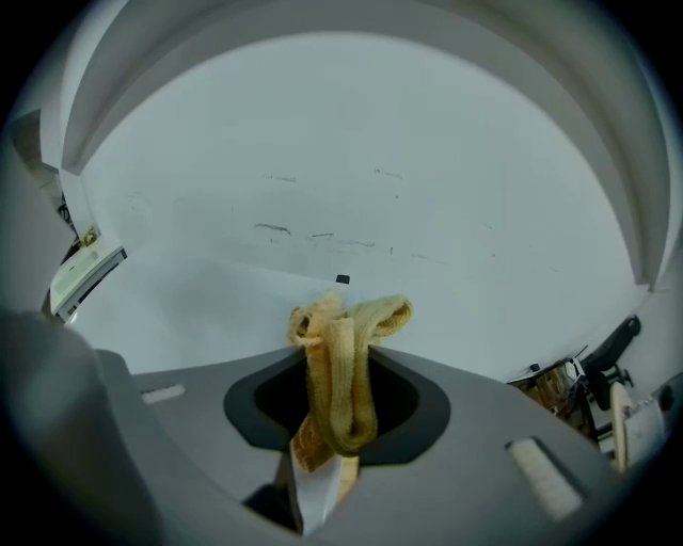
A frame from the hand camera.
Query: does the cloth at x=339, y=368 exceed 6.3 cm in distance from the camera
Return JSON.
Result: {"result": true}
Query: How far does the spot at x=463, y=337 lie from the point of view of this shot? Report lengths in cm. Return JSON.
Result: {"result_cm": 40.3}
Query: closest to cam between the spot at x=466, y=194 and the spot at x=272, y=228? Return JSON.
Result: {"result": "spot at x=466, y=194"}
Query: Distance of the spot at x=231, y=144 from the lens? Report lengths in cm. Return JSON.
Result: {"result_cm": 21.5}
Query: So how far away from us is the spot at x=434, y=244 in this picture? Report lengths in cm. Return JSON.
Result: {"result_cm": 27.2}
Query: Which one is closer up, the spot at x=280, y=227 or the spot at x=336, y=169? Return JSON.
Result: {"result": "spot at x=336, y=169"}
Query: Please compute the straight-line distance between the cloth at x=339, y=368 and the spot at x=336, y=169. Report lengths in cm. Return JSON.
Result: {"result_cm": 25.7}
